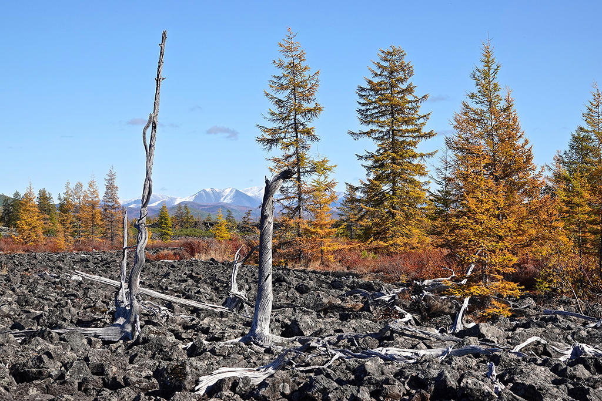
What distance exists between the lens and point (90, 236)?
4794 cm

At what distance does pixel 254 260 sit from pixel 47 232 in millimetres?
46022

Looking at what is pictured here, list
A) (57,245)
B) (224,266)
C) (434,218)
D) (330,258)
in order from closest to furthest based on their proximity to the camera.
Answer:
(224,266), (330,258), (434,218), (57,245)

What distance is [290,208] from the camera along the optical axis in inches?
768

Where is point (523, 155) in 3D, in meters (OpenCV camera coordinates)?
(9.36, -1.90, 19.14)

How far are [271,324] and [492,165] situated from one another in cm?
1627

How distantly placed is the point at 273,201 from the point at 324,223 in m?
13.3

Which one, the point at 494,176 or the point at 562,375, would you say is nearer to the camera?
the point at 562,375

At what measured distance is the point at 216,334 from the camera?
16.4ft

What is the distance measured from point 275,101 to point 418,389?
17.2 meters

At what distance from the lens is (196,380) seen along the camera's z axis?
3.63 m

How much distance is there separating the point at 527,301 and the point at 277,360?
18.4ft

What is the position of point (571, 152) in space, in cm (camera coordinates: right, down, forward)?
(1918, -338, 3231)

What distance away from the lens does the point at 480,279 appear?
7.59 m

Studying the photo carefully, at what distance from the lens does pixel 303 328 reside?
5305 mm

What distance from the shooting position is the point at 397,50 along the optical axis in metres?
23.0

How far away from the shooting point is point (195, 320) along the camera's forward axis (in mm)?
5691

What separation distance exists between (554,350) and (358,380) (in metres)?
2.32

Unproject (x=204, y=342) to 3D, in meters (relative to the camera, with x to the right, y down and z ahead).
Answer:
(-0.96, 1.42, 4.54)

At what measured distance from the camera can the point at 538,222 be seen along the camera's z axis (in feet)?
52.3

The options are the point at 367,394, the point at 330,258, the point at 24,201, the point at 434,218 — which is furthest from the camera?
the point at 24,201

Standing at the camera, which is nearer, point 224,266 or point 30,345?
point 30,345
